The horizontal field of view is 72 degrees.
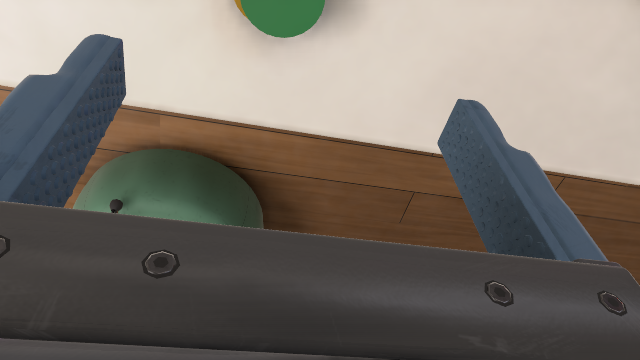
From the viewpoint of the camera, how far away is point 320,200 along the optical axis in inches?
53.30

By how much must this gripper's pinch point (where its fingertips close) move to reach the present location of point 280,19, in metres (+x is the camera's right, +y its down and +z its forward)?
(-0.013, -0.056, 0.082)

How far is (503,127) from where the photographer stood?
0.31 meters

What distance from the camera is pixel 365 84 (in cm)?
28.2

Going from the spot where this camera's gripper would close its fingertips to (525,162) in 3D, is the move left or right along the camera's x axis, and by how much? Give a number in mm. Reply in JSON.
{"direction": "right", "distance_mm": 68}

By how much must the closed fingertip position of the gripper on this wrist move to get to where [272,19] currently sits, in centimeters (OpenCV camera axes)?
(-1.7, -5.6, 8.2)

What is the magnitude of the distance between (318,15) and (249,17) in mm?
36

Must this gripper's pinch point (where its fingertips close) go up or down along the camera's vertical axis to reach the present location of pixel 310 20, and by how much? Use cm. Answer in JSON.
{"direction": "up", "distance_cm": 5.6}

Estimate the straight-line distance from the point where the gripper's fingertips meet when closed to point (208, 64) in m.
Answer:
0.14

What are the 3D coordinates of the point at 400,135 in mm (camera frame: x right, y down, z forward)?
(57, -31, 309)

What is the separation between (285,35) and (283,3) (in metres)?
0.02

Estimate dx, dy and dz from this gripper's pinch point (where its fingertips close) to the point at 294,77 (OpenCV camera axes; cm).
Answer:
(-0.8, -3.6, 12.6)

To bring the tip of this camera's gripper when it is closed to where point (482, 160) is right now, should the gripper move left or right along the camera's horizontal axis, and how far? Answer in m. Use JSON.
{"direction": "right", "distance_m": 0.057}

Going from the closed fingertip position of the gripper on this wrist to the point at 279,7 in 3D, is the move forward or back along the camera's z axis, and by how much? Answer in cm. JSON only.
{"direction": "forward", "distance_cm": 7.8}

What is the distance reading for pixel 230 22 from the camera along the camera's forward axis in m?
0.25

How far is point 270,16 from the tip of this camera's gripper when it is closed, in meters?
0.10

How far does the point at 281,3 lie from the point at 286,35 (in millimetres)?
17

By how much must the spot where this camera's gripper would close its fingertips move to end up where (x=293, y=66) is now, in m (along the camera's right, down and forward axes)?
(-0.009, -0.042, 0.121)

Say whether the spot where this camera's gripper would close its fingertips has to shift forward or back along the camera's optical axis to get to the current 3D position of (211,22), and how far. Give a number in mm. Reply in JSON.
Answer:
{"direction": "forward", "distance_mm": 101}

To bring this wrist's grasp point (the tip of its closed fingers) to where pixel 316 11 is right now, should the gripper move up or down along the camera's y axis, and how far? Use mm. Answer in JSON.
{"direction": "up", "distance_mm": 60}
